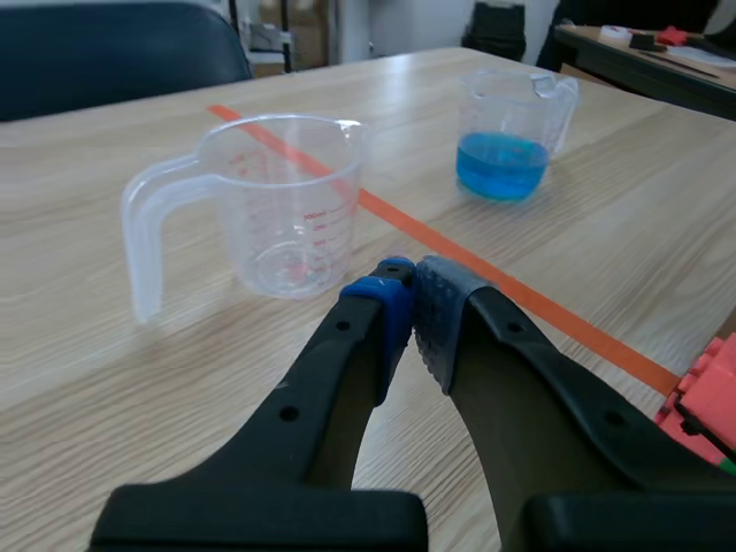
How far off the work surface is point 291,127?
It's 84 millimeters up.
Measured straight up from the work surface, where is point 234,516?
Its height is 143 millimeters.
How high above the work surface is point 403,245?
It's 0 millimeters up.
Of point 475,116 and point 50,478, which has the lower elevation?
It's point 50,478.
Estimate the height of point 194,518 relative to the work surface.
It's 143 millimeters up.
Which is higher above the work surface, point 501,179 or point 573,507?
It's point 573,507.
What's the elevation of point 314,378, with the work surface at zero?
Its height is 128 millimeters.
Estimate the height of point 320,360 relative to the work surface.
It's 127 millimeters up.
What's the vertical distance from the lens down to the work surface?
It's 188 millimeters up.
